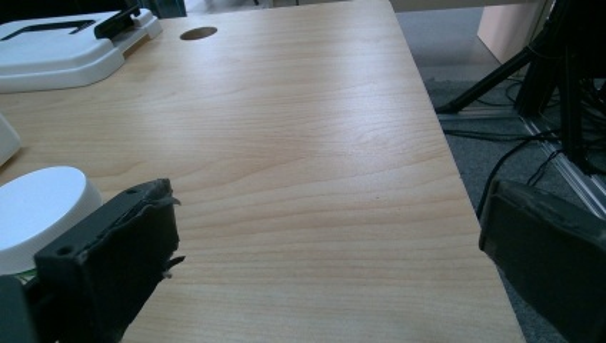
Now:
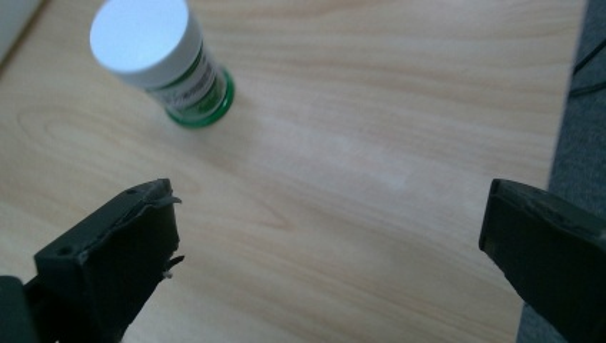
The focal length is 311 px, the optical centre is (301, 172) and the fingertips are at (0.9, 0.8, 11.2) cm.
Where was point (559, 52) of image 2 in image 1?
[446, 167]
